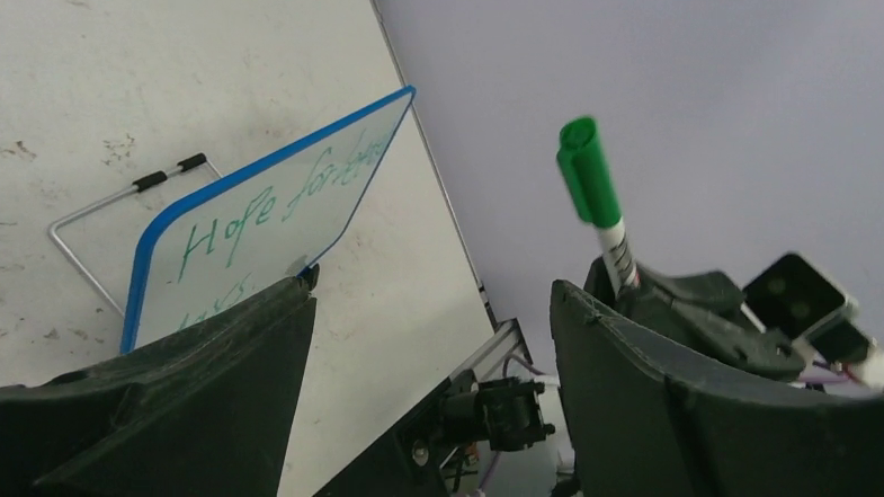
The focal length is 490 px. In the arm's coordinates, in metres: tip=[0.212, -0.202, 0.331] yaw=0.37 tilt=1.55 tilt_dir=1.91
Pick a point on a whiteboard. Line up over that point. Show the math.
Whiteboard: pixel (239, 237)
Where the gripper would land: (16, 437)
Gap right in the image ≈ 0.018 m
Gap up in the image ≈ 0.098 m
Image right, in the arm's axes = (cos(yaw), sin(yaw)) = (cos(0.37), sin(0.37)) = (0.932, 0.362)
Image up, in the arm's axes = (-sin(yaw), cos(yaw)) = (-0.362, 0.932)
Move = gap right × image right + gap up × image up = 0.018 × (0.932, 0.362) + 0.098 × (-0.362, 0.932) = (-0.019, 0.098) m
Target = tip + move = (0.212, -0.202) + (-0.019, 0.098) = (0.193, -0.104) m
Length of the move = √((-0.019)² + 0.098²) = 0.100 m
Lined up before moving (within 0.02 m)? 0.100 ≥ 0.02, so no
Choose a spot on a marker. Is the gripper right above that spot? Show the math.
Marker: pixel (581, 159)
Where the gripper would land: (16, 437)
Gap right in the image ≈ 0.000 m
Gap up in the image ≈ 0.023 m
Image right, in the arm's axes = (cos(yaw), sin(yaw)) = (cos(0.37), sin(0.37)) = (0.932, 0.362)
Image up, in the arm's axes = (-sin(yaw), cos(yaw)) = (-0.362, 0.932)
Move = gap right × image right + gap up × image up = 0.000 × (0.932, 0.362) + 0.023 × (-0.362, 0.932) = (-0.008, 0.021) m
Target = tip + move = (0.212, -0.202) + (-0.008, 0.021) = (0.204, -0.181) m
Length of the move = √((-0.008)² + 0.021²) = 0.022 m
Lined up (within 0.02 m)? 0.022 ≥ 0.02, so no
